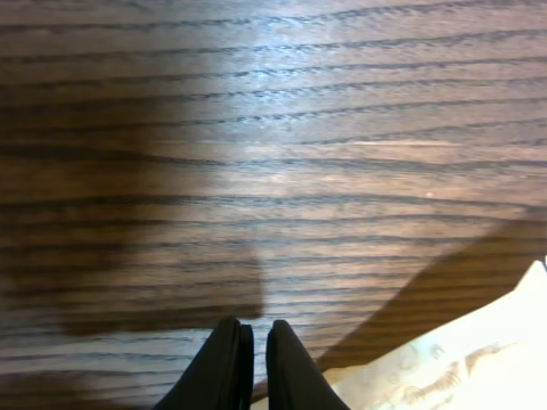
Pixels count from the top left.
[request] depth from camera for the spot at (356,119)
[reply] 0.099 meters
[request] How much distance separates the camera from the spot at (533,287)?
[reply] 0.131 meters
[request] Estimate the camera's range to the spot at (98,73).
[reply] 0.079 meters
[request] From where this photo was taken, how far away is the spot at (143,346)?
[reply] 0.098 meters
